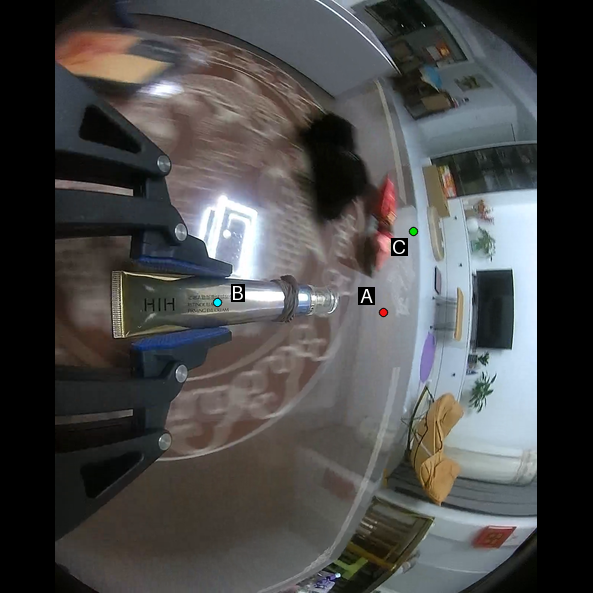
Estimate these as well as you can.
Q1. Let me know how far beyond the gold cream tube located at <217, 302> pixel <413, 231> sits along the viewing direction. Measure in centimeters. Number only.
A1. 21.3

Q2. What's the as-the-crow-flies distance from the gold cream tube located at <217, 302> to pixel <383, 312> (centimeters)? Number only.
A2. 20.0

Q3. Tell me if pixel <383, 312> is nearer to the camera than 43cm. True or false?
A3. true

